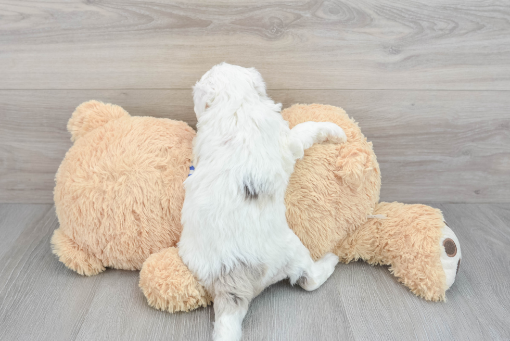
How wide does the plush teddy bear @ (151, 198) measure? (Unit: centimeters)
33.4
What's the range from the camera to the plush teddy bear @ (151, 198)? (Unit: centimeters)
78.3
